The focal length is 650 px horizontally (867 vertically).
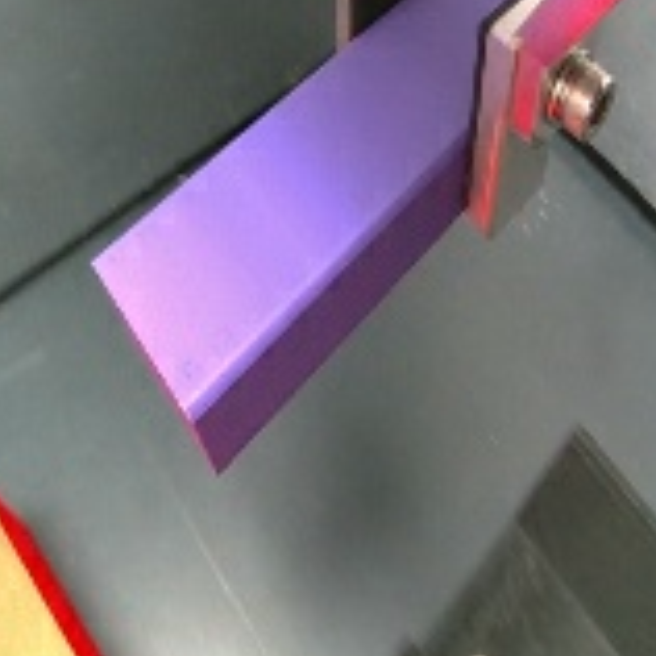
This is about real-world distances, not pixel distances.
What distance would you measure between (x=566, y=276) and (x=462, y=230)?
56 millimetres

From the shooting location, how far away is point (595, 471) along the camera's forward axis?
0.247m

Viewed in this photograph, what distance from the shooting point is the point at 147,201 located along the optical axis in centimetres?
33.7

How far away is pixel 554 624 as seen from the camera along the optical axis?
0.253 meters

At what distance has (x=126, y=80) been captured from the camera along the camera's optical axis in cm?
31.8

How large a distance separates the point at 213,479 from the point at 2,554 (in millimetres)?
83

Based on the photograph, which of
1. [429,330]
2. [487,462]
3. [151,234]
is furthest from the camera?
[429,330]

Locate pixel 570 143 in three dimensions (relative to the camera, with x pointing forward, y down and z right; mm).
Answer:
(353, -78, 138)

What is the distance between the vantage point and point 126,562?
272 millimetres

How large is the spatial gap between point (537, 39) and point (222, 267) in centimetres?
6.0

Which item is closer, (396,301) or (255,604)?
(255,604)

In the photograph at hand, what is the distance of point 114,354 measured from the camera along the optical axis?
306mm

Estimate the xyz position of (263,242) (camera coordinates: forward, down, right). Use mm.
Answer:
(117, -11, -11)

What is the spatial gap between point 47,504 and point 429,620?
159mm

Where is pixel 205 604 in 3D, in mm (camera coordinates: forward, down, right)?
(265, 80, -47)

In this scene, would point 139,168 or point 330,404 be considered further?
point 139,168

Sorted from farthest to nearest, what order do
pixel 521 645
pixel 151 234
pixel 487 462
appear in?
pixel 487 462 → pixel 521 645 → pixel 151 234

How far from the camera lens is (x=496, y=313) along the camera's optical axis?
313mm

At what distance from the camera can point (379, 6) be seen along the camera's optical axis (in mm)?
139

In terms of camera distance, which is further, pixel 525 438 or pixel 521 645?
pixel 525 438

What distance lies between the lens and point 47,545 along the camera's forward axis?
0.275 meters

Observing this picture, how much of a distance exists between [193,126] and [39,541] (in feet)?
0.524

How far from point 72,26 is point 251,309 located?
0.241 meters
